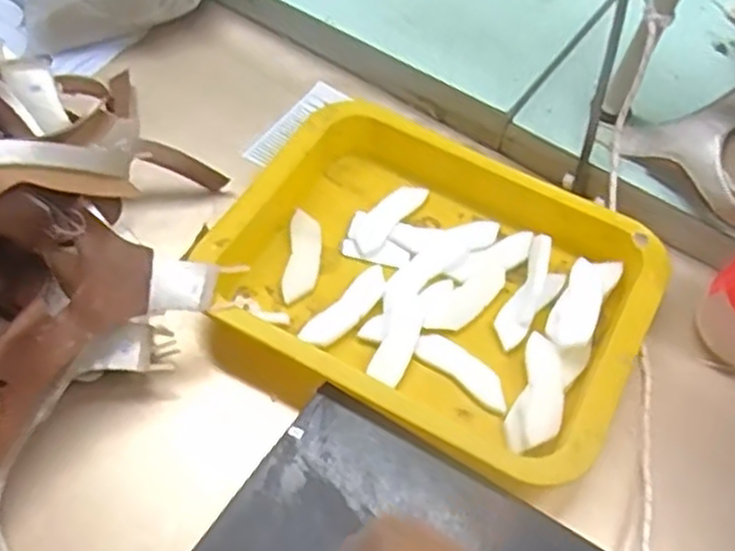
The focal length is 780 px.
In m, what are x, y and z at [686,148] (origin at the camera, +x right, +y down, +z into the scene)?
(0.215, -0.086, 0.527)

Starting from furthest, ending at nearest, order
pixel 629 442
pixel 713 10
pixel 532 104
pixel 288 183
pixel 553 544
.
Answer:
pixel 713 10 > pixel 532 104 > pixel 288 183 > pixel 629 442 > pixel 553 544

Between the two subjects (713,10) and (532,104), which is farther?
(713,10)

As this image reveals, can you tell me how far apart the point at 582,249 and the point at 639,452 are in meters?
0.138

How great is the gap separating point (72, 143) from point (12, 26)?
0.243 metres

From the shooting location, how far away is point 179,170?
21.09 inches

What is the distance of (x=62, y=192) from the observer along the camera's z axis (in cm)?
42.4

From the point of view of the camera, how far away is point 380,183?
56.0 centimetres

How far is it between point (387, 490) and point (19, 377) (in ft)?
0.679

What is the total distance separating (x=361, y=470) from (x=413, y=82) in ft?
1.022

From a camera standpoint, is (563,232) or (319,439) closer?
(319,439)

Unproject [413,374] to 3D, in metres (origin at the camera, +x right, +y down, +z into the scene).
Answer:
(0.027, 0.059, 0.468)

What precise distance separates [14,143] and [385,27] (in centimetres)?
30.1

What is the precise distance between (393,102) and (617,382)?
0.927ft

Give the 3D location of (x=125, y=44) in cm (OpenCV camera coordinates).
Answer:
(-19.0, -18.1, 61.3)

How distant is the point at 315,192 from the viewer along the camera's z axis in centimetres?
54.0

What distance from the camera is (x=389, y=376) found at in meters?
0.464

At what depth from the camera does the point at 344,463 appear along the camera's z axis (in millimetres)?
418

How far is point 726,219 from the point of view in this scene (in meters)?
0.506

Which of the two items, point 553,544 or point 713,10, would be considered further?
point 713,10

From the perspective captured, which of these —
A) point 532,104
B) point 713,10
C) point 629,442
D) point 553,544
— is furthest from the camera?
point 713,10

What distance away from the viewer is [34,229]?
0.426 m

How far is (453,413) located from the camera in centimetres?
45.7
